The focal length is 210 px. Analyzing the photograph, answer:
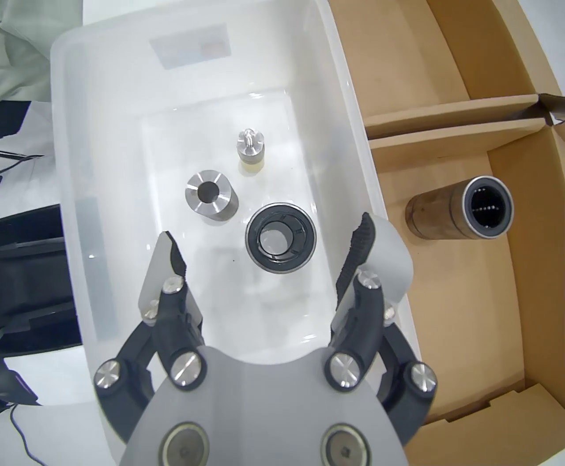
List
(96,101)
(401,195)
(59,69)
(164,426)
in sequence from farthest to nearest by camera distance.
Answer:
(401,195)
(96,101)
(59,69)
(164,426)

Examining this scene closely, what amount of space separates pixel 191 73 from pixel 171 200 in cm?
12.3

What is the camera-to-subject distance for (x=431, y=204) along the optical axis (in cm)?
19.0

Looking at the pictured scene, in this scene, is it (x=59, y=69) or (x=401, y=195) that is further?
(x=401, y=195)

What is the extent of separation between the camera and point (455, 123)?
0.613 ft

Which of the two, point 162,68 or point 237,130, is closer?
point 162,68

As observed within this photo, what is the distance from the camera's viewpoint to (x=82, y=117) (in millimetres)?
150

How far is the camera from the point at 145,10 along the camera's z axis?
13.0 cm

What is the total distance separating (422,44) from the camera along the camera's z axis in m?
0.242

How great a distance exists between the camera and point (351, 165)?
0.467ft

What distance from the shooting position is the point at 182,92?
20.9 centimetres

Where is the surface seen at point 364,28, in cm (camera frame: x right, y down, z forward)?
(10.6, -23.9, 24.1)

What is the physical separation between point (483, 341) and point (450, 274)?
0.299 feet

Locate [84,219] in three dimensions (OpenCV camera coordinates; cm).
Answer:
(-12.8, -0.3, 13.4)

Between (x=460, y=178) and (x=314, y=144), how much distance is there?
0.590 ft

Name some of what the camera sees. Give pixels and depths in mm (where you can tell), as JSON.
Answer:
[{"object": "black bearing", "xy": [282, 264], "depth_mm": 149}, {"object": "clear bin", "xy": [349, 110]}]

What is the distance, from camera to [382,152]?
17.5 centimetres

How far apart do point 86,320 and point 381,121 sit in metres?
0.251
